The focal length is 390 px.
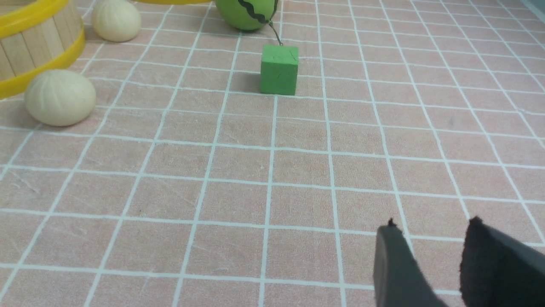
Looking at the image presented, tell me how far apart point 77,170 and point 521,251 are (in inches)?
11.34

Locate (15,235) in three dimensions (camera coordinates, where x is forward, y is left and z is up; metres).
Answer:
(0.247, 0.169, -0.048)

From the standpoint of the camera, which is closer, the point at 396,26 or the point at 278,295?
the point at 278,295

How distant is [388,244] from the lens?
0.324ft

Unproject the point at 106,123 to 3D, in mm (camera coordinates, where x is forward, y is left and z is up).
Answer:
(331, 149, 32)

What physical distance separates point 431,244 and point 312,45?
282 mm

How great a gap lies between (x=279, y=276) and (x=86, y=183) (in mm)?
156

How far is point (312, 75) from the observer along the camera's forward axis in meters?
0.411

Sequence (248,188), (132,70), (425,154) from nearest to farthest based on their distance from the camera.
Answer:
(248,188) < (425,154) < (132,70)

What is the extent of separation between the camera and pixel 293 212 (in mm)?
276

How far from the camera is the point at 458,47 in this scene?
482mm

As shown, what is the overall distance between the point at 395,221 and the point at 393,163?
6.0 cm

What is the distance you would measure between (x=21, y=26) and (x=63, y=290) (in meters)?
0.239

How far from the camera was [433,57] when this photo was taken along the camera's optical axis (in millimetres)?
458

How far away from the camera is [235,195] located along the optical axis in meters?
0.283

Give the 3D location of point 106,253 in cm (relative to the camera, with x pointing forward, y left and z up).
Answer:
(24.3, 10.9, -5.8)

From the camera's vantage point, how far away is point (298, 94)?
382mm

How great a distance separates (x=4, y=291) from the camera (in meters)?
0.220

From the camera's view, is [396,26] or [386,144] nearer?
[386,144]

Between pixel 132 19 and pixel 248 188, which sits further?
pixel 132 19

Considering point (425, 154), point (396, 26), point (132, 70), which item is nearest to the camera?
point (425, 154)

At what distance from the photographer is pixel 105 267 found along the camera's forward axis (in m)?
0.235

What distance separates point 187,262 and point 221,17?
0.358 metres
